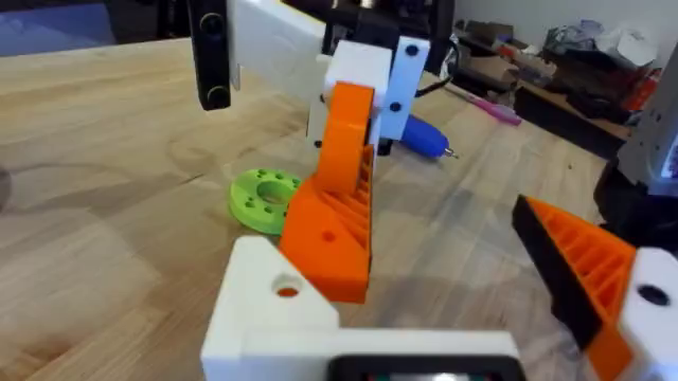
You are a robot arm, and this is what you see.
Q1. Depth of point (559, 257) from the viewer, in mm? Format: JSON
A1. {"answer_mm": 142}

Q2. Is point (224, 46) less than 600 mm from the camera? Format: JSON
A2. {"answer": true}

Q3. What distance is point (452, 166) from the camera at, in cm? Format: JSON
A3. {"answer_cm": 60.5}

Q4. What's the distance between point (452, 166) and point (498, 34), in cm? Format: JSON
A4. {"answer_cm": 179.2}

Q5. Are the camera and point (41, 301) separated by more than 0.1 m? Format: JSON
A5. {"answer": true}

